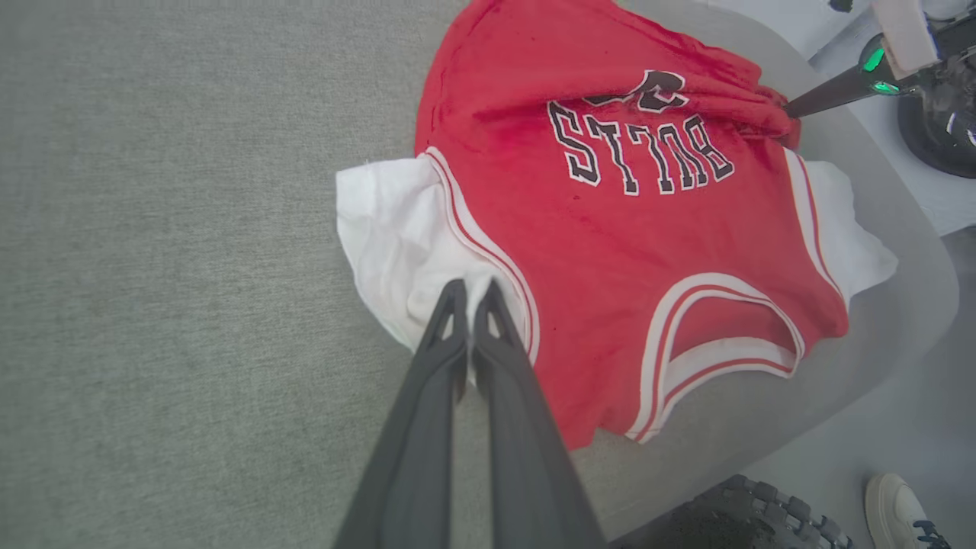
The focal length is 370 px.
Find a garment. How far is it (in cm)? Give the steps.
Position in the image: (672, 245)
Opposite edges: (425, 87), (795, 367)
Span in the image = sqrt((795 - 425)^2 + (367 - 87)^2) = 464 px
Physical span: about 31.6 cm
Depth = focal length * physical span / span in the image = 370 * 31.6 / 464 = 25.2 cm
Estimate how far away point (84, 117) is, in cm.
16.6
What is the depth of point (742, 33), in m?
0.480
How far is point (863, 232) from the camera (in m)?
0.302
